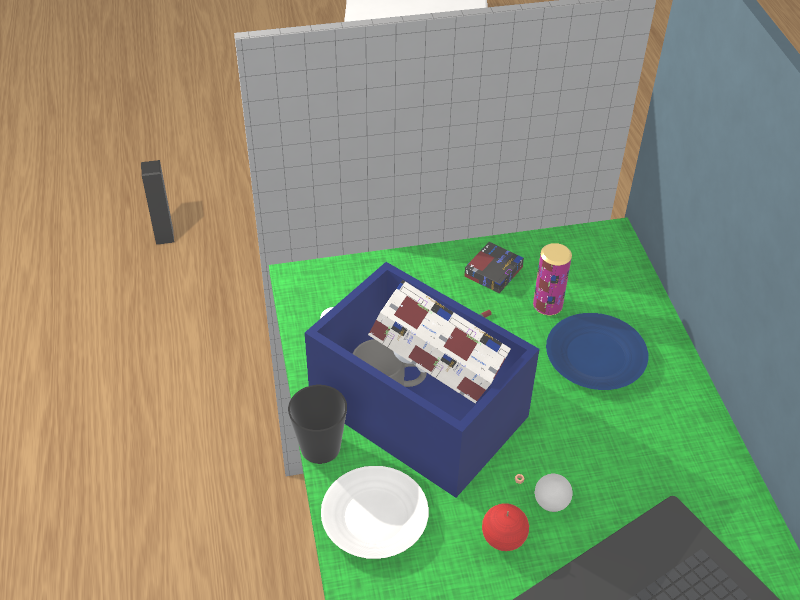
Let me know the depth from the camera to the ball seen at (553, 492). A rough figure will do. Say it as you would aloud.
One hundred fifty-nine centimetres
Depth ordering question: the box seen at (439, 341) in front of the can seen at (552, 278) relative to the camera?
Yep
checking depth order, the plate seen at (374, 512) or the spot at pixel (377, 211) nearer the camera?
The plate seen at (374, 512)
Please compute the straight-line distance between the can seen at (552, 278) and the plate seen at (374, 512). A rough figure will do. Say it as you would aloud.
Fifty-one centimetres
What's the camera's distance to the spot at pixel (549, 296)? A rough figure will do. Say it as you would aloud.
One hundred eighty-seven centimetres
